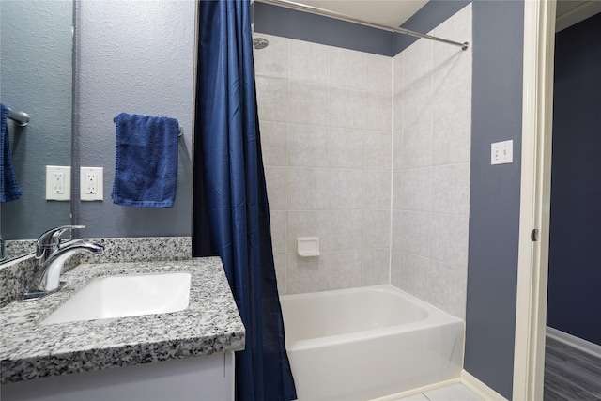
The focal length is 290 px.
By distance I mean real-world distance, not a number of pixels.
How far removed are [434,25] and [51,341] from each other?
238cm

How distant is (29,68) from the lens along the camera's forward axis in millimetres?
865

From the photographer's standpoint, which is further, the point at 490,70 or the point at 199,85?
the point at 490,70

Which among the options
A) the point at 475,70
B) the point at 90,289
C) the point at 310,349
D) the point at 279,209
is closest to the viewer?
the point at 90,289

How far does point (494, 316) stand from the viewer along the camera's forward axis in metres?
1.46

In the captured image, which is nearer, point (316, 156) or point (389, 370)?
point (389, 370)

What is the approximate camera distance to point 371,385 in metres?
1.44

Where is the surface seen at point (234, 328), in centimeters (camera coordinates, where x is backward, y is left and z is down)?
(-55, 13, 25)

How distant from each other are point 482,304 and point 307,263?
1.07 m

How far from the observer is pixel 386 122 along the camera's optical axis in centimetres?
224

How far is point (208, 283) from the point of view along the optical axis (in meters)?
0.85

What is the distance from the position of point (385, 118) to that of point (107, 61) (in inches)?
71.7

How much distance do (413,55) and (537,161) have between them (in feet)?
3.90

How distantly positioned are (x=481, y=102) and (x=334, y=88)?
955mm

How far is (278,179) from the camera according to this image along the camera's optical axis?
197 cm

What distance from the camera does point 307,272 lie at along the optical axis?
2.05 meters

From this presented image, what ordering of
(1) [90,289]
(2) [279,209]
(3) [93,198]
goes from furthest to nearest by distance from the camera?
1. (2) [279,209]
2. (3) [93,198]
3. (1) [90,289]

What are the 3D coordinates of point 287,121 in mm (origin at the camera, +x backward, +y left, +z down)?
(-1982, 88, -547)

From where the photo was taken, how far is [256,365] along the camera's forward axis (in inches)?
47.7

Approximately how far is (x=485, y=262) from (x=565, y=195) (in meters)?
1.42

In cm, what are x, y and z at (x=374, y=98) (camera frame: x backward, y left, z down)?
(-221, -57, -79)

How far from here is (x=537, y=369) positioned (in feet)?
4.27

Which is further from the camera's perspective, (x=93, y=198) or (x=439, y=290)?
(x=439, y=290)
